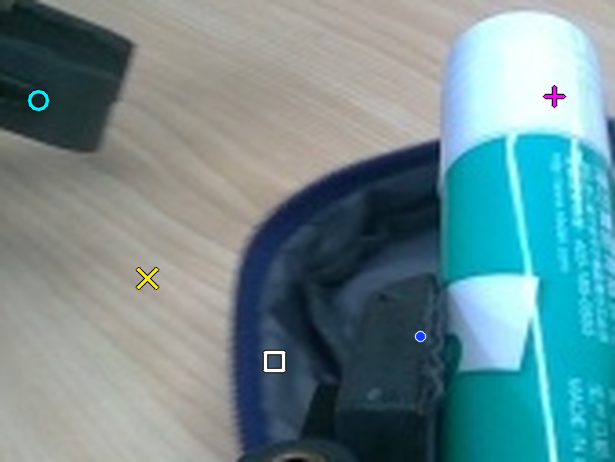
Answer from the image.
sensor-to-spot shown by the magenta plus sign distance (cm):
12.0
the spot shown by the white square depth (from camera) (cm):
19.1
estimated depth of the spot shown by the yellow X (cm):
27.3
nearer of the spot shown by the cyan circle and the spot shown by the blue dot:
spot shown by the blue dot
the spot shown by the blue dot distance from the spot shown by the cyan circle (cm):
17.8
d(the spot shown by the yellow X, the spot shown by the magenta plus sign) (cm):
18.1
